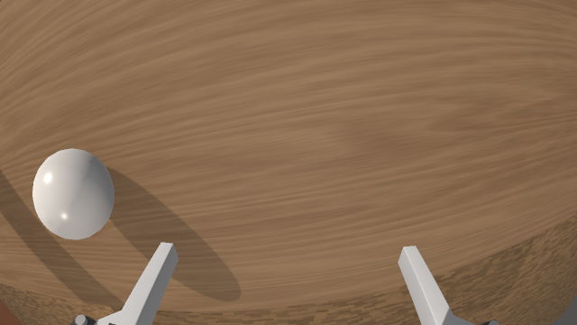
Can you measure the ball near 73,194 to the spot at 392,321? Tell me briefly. Around 218.1 cm.
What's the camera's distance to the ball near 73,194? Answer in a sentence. That's 11.1 cm.
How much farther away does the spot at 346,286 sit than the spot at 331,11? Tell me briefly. 7.9 cm more distance.
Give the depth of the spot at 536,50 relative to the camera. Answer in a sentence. That's 12.2 cm.
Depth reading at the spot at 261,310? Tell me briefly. About 157.1 cm from the camera.
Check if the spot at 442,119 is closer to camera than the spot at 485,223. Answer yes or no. yes
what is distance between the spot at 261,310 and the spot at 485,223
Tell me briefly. About 169.8 cm apart.
